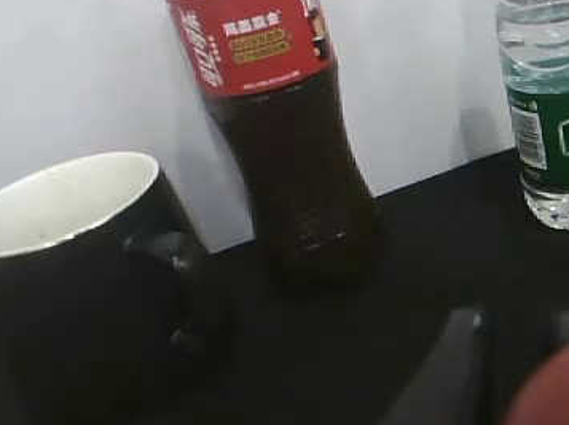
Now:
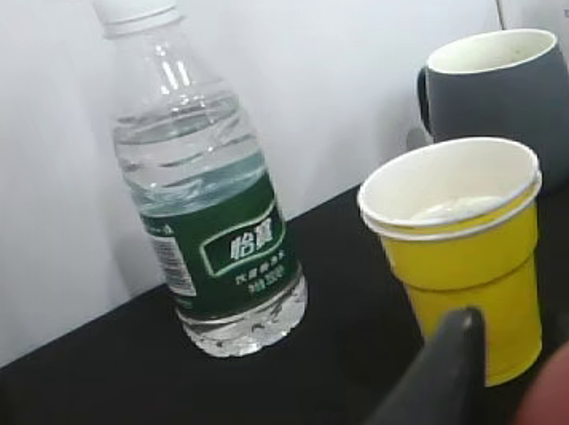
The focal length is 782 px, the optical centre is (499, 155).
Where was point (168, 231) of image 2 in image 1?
[533, 107]
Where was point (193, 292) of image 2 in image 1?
[544, 165]
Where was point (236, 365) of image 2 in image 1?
[566, 238]
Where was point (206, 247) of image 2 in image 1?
[564, 127]
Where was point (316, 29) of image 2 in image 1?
out of view
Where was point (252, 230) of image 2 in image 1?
out of view
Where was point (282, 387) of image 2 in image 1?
out of view
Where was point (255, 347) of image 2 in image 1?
out of view
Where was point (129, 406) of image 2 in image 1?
[477, 254]
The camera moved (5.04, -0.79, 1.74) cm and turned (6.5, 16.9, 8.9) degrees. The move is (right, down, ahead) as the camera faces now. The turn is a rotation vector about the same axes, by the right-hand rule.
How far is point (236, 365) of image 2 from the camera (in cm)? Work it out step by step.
Match in image 1: (566, 238)
Lens distortion: small
With the camera's turn undone = (566, 238) rotated by (-6.5, -16.9, -8.9) degrees = (352, 338)
Shift in x = 352 − 236 = 116 px
Pixels from centre = 352 − 499 = -147 px
Depth = (focal length × move right − pixels from centre × move ahead) ÷ shift = (782 × 5.04 − (-147) × 1.74) ÷ 116 = (3941.28 − (-255.78)) ÷ 116 = 4197.06 ÷ 116 = 36.2 cm
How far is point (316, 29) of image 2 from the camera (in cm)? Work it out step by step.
Match in image 1: out of view, so can't triangulate
Depth by eye ≈ 48.9 cm
